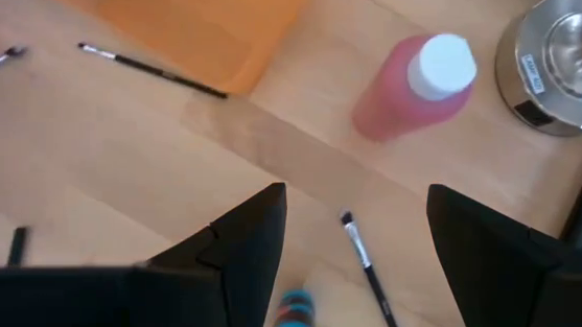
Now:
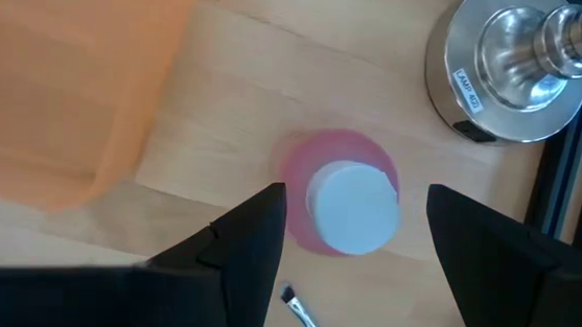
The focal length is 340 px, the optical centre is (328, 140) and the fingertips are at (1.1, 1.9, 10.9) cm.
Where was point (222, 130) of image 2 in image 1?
[321, 75]
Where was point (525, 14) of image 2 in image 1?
out of view
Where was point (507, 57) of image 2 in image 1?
[573, 53]
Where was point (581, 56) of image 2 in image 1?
out of view
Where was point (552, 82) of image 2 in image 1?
out of view
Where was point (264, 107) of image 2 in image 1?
[357, 63]
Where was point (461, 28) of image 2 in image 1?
[531, 26]
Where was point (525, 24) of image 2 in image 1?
out of view
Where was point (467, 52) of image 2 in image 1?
[536, 46]
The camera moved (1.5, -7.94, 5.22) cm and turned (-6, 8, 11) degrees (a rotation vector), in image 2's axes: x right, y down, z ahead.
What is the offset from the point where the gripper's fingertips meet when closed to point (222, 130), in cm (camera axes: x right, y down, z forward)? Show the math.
In image 1: (321, 75)
Lens distortion: small
Corrected for the turn = (321, 75) rotated by (6, -8, -11) degrees = (256, 43)
Shift in y = 43 - 130 = -87 px
Pixels from centre = 43 - 140 = -97 px
Depth = (focal length * move down - pixels from centre * move ahead) / shift = (340 * (-7.94) - (-97) * 5.22) / (-87) = (-2699.6 - (-506.34)) / (-87) = -2193.26 / (-87) = 25.2 cm
Right of the camera = (x - centre x) * depth / focal length = (222 - 328) * 25.2 / 340 = -7.9 cm
Down from the camera = (y - centre y) * depth / focal length = (130 - 140) * 25.2 / 340 = -0.7 cm
From the fingertips = (right, down, depth) - fingertips = (-7.9, -0.7, 25.2) - (1.1, 1.9, 10.9) = (-9.0, -2.6, 14.3) cm
Between the fingers? no
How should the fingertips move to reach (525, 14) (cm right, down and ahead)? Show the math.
In image 1: out of view, so can't triangulate
Estimated depth ≈ 24.5 cm
Right of the camera ≈ 14.3 cm
Down from the camera ≈ -9.2 cm
From the fingertips = (right, down, depth) - fingertips = (14.3, -9.2, 24.5) - (1.1, 1.9, 10.9) = (13.2, -11.1, 13.6) cm
Between the fingers? no
